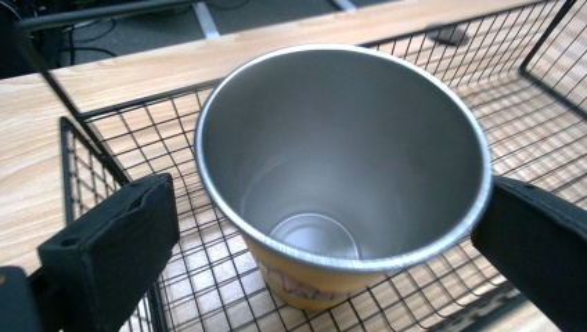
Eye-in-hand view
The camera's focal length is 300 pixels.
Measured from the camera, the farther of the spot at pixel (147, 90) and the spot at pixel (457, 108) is the spot at pixel (147, 90).
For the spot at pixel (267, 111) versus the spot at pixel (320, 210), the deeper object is the spot at pixel (320, 210).
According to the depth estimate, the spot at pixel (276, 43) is 31.1 cm from the camera.
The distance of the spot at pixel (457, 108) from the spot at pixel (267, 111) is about 6.8 cm.
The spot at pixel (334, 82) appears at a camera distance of 12.1 cm.
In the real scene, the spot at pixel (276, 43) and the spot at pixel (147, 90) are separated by 13.5 cm, point to point.
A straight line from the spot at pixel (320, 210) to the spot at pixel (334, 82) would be 7.7 cm long.
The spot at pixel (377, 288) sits 17.1 cm from the camera.
